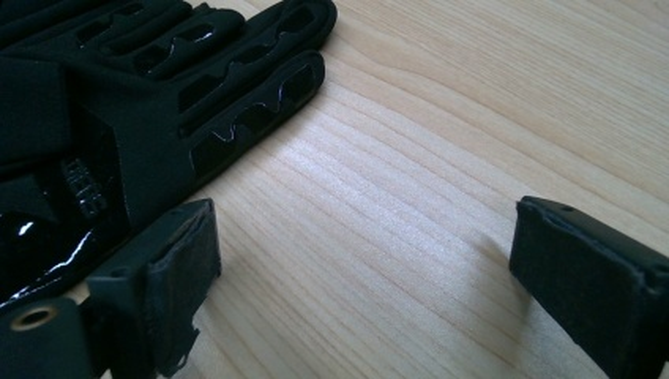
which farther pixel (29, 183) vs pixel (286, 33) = Pixel (286, 33).
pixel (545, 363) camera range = 9.1 cm.
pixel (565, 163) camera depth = 12.0 cm.
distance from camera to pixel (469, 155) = 12.1 cm.
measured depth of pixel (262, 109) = 12.0 cm.
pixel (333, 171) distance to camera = 11.7 cm.
